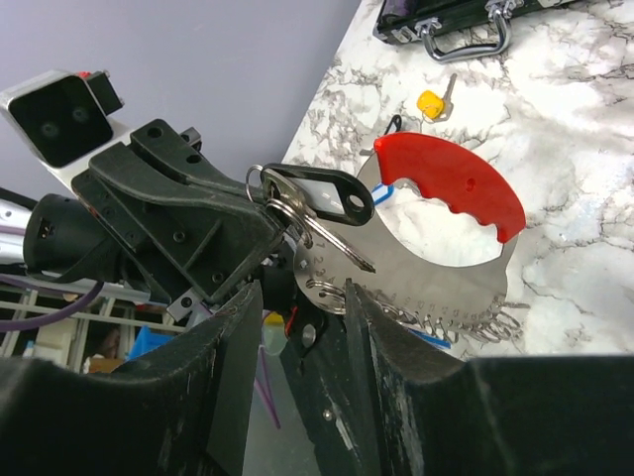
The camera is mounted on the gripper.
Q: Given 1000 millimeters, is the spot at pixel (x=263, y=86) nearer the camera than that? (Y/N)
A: Y
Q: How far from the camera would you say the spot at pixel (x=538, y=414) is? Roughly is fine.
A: Depth: 3 centimeters.
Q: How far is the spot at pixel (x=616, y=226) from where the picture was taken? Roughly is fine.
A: 25 centimeters from the camera.
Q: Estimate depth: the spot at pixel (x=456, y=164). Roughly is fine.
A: Approximately 15 centimeters.
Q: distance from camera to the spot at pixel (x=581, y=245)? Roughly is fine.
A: About 27 centimeters.
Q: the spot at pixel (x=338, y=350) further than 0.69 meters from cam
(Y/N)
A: N
